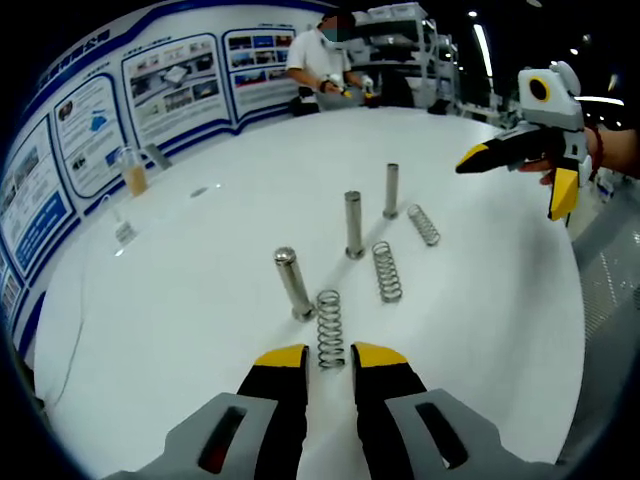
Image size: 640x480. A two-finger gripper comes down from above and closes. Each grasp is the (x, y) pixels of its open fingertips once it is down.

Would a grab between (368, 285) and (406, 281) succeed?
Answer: Yes

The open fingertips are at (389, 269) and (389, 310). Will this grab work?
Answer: No

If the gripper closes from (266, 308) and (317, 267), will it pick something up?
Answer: Yes

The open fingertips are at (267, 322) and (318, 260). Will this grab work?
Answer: Yes

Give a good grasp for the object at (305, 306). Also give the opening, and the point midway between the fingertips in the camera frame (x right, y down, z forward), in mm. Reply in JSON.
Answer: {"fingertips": [[270, 298], [321, 280]], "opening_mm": 34, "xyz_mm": [-18, 27, 128]}

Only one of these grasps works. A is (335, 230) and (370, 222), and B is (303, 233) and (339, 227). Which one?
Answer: A

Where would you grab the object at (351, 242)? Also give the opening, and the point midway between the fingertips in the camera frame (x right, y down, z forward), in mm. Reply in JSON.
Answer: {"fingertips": [[325, 232], [381, 224]], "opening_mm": 46, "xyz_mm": [23, -13, 167]}

